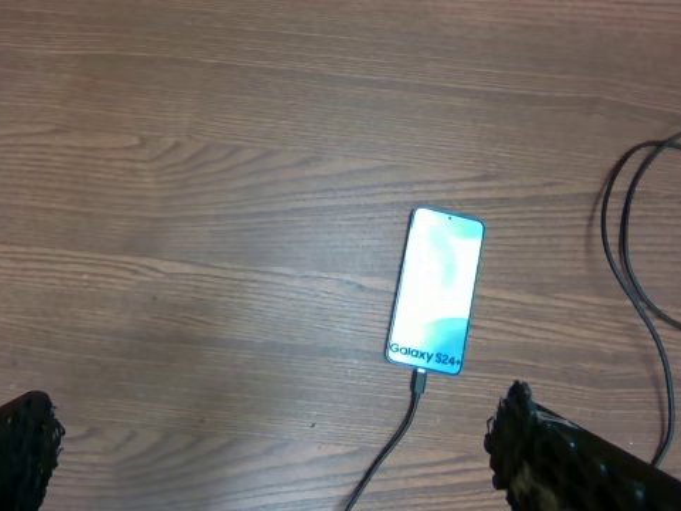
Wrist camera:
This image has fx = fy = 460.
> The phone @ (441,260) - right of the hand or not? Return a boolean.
True
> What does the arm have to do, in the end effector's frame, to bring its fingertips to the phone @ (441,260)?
Right: 15.7 cm, down: 13.3 cm, forward: 33.9 cm
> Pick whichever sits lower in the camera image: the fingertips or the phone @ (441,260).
The fingertips
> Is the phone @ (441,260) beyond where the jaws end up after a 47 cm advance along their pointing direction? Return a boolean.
False
